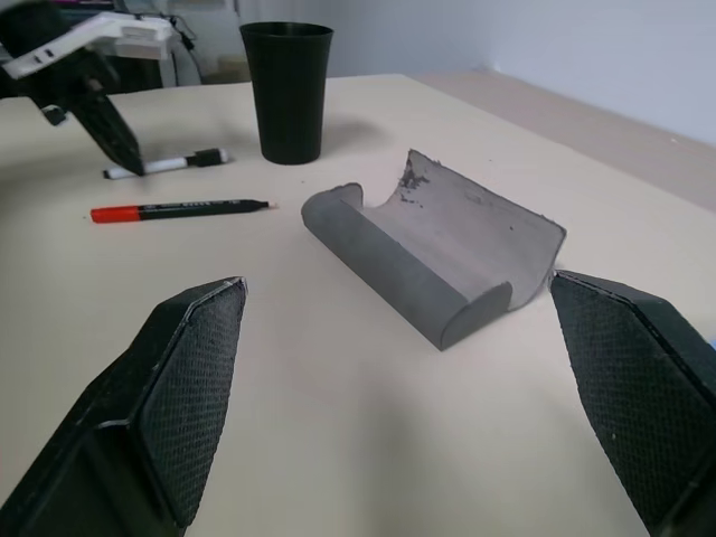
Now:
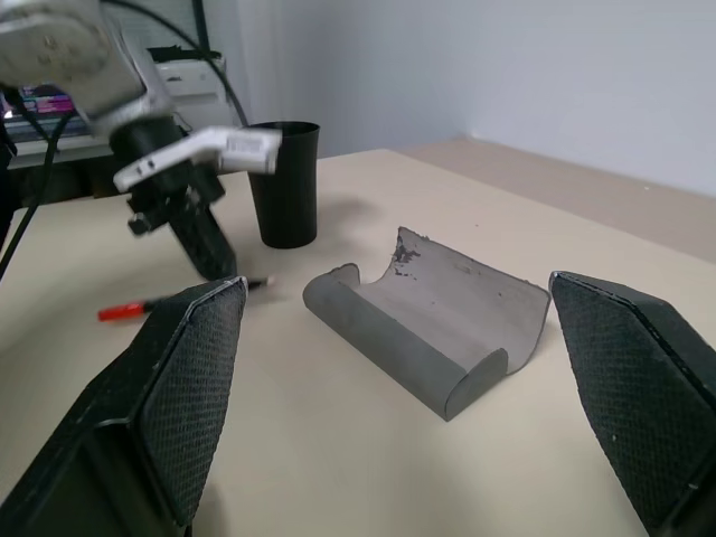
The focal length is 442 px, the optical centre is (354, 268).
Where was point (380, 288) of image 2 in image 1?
[384, 211]
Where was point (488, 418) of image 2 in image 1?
[485, 352]
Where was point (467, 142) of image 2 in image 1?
[488, 74]
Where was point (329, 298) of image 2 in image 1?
[329, 216]
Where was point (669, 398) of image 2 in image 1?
on the gripper
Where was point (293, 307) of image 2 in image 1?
[291, 223]
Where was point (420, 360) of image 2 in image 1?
[420, 286]
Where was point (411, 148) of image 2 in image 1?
[428, 74]
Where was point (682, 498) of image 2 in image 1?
on the gripper
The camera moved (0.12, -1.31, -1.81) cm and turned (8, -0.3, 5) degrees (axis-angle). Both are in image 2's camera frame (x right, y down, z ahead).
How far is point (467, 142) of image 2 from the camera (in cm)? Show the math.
Match in image 1: (488, 74)
Lens distortion: small
Corrected for the turn = (488, 74) rotated by (-8, 0.3, -5) degrees = (470, 133)
Disparity in y = 133 − 142 = -9 px, too small to triangulate
Depth ≈ 84.8 cm
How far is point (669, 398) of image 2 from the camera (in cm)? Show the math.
Match in image 1: it moves with the camera, so can't triangulate
Depth ≈ 6.3 cm
